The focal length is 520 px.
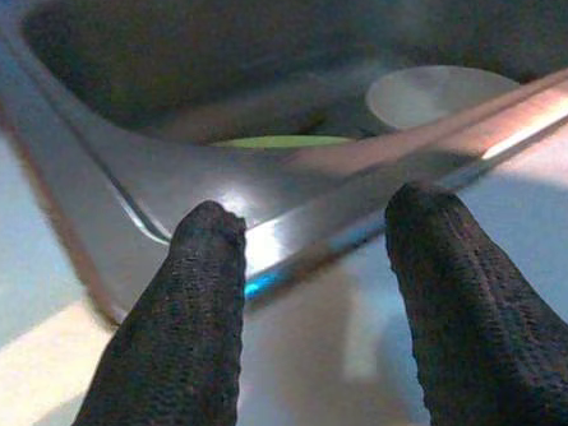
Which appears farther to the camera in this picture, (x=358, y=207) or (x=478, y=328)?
(x=358, y=207)

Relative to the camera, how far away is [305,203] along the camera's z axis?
157 mm

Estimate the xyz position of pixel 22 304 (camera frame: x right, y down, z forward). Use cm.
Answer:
(-7.1, 2.5, 13.9)

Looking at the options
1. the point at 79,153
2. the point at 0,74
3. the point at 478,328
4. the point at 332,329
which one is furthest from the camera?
the point at 0,74

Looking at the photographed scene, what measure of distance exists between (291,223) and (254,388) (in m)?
0.05

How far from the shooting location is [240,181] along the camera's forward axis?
0.17m

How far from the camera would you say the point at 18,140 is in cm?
20.2

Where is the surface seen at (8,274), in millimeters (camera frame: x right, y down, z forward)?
(-79, 18, 147)

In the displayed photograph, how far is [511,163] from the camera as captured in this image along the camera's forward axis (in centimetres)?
17.9

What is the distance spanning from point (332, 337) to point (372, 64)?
53.9 cm

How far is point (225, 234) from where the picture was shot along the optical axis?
0.09 metres

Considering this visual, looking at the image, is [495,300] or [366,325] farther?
[366,325]

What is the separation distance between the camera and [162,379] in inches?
2.40

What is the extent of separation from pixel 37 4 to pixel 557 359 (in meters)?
0.41

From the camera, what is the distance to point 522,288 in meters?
0.07

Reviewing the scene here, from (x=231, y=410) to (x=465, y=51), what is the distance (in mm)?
593

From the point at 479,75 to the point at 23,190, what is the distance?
19.84 inches

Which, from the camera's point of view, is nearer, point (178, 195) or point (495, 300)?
point (495, 300)

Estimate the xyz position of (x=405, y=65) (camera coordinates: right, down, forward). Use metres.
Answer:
(0.145, -0.176, 0.610)

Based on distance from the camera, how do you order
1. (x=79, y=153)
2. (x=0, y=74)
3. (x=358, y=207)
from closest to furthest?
(x=358, y=207) < (x=79, y=153) < (x=0, y=74)

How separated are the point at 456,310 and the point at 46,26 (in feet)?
1.29

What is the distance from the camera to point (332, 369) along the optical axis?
11.9cm

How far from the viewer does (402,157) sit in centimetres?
17.4
